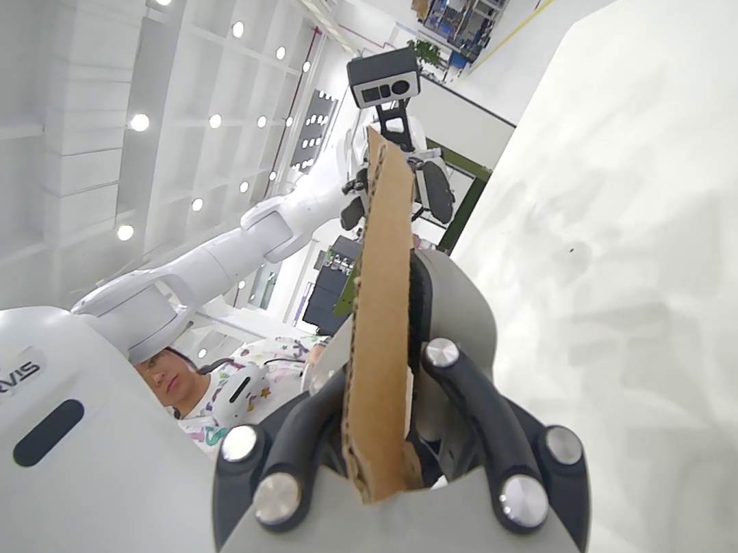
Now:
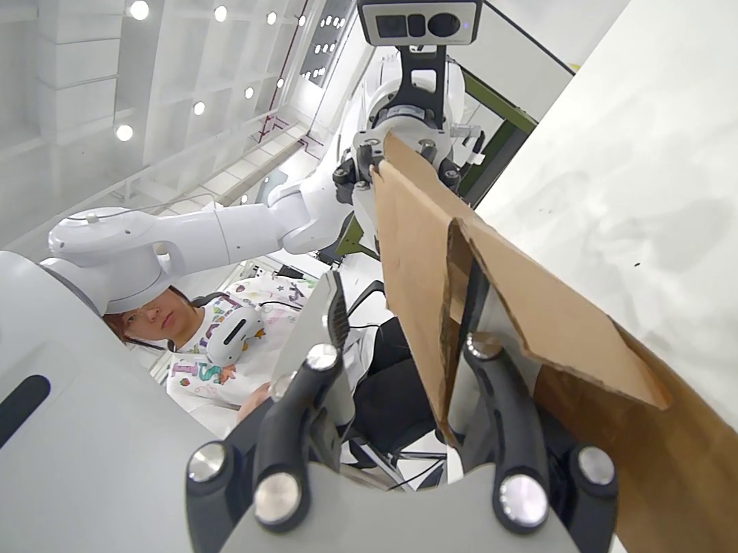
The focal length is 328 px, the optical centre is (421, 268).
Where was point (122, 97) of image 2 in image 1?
[124, 200]
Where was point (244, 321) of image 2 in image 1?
[248, 378]
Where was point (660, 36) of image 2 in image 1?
[569, 85]
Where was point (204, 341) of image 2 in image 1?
[210, 405]
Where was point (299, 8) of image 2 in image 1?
[286, 111]
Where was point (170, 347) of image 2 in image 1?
[176, 416]
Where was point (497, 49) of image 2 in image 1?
[463, 124]
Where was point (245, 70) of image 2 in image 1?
[239, 168]
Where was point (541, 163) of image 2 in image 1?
[499, 196]
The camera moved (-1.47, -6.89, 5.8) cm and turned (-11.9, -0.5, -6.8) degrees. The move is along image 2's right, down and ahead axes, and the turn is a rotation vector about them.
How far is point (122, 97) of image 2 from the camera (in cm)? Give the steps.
Match in image 1: (124, 200)
Lens distortion: too large to triangulate
Estimated depth ≈ 420.2 cm
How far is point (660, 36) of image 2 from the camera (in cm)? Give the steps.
Match in image 1: (569, 85)
Lens distortion: too large to triangulate
Estimated depth ≈ 34.4 cm
